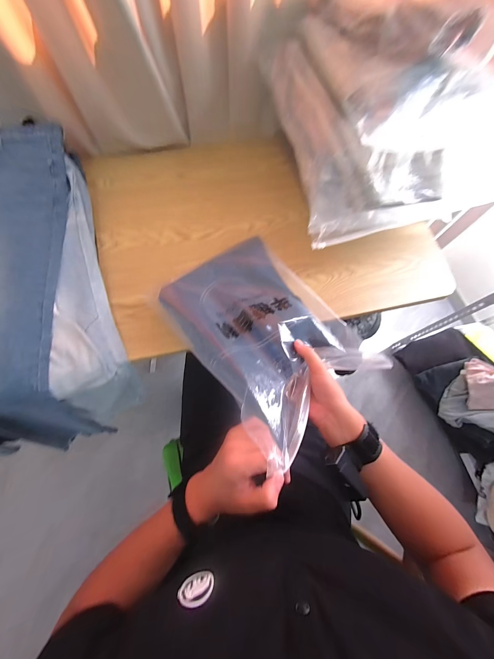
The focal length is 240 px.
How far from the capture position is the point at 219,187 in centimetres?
59.3

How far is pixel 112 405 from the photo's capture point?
1.677ft

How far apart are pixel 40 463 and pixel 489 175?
171.4cm

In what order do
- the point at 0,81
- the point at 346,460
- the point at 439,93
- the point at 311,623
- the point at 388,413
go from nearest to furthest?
the point at 311,623
the point at 346,460
the point at 439,93
the point at 0,81
the point at 388,413

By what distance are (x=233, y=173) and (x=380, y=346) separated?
1291mm

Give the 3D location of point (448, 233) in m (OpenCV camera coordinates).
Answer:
(0.939, -0.449, 1.107)

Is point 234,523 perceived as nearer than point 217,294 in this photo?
Yes

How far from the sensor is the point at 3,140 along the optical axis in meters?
0.521

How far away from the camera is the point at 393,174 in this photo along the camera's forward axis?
42.5 centimetres

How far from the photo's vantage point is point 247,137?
2.048 feet

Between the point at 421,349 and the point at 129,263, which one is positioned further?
the point at 421,349

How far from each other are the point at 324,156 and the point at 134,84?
0.442 metres

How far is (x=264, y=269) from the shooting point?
0.455 metres

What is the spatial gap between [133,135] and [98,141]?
10.7 cm

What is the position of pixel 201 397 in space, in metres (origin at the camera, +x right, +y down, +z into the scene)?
(-0.101, 0.149, 0.524)

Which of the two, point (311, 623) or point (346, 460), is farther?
point (346, 460)

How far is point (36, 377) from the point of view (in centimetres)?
39.5

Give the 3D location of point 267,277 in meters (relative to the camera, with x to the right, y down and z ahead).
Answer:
(0.039, -0.099, 0.451)

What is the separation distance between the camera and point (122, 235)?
1.753 ft

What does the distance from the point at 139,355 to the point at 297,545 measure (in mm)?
360

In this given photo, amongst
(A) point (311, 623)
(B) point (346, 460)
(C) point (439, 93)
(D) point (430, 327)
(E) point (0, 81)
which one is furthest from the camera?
(D) point (430, 327)

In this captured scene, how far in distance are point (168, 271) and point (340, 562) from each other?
507 millimetres

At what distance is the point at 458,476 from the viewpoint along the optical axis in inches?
39.87
